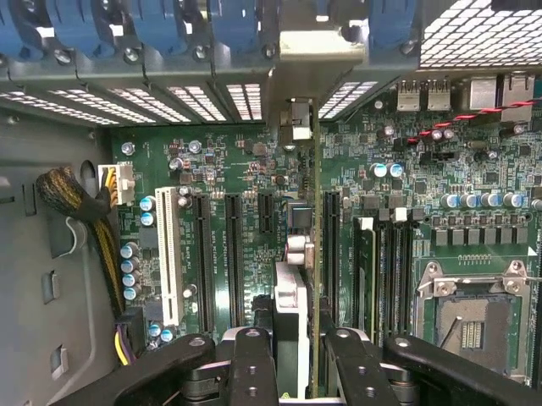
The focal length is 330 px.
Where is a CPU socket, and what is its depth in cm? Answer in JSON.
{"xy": [474, 325], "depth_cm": 22.2}
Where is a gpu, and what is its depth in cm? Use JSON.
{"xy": [290, 305], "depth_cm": 12.4}
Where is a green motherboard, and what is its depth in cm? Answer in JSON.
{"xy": [246, 169], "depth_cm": 21.0}
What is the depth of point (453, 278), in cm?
21.4
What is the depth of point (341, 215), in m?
0.21
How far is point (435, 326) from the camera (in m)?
0.22
